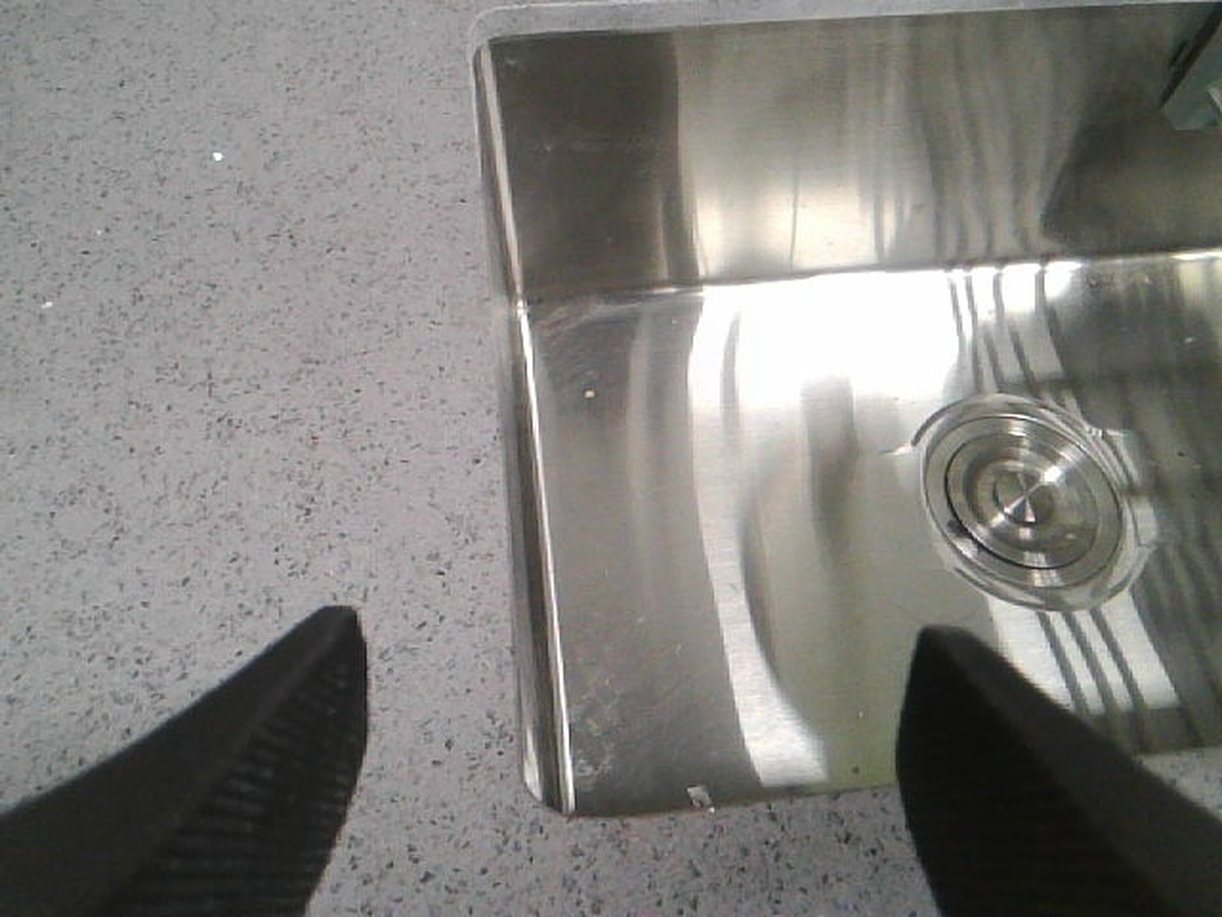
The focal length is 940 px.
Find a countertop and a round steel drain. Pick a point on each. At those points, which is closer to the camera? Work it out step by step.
Countertop: pixel (251, 344), depth ~ 32.2 cm
Round steel drain: pixel (1032, 501), depth ~ 53.6 cm
Compare the depths: 32.2 < 53.6
Answer: countertop
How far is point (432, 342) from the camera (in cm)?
32.5
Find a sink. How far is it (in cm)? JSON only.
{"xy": [726, 612], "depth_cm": 47.8}
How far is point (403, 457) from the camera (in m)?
0.303
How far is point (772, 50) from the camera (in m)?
0.447
